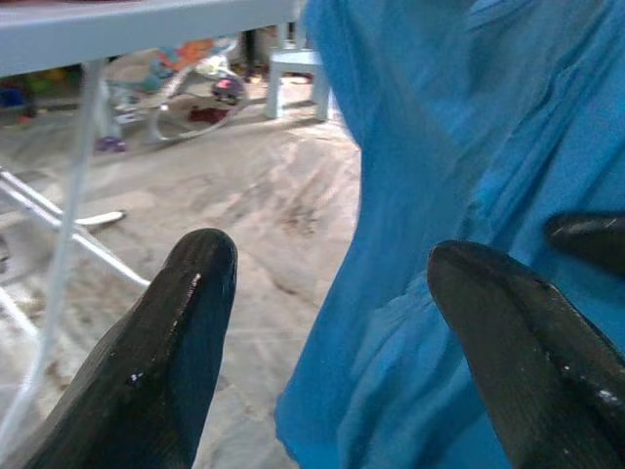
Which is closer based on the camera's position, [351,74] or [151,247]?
[351,74]

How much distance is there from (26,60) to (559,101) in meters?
0.459

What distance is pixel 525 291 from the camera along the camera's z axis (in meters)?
0.071

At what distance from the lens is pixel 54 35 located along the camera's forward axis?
1.298 feet

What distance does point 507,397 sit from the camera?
0.233 feet

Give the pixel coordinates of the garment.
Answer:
[468,196]

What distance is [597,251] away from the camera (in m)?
0.160

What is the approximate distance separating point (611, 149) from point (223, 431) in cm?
85.9

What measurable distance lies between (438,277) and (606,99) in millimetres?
118

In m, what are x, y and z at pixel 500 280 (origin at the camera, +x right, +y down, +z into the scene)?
(0.035, 0.009, 0.075)

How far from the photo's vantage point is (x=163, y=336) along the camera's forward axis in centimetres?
6.2

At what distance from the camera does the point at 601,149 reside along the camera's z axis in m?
0.159

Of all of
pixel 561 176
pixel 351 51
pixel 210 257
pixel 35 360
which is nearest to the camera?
pixel 210 257

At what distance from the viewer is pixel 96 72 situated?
23.44 inches

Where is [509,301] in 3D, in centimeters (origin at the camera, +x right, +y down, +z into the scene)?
(3.4, 1.2, 7.1)

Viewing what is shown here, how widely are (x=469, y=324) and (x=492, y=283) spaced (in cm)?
1.3

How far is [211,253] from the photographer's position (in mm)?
85
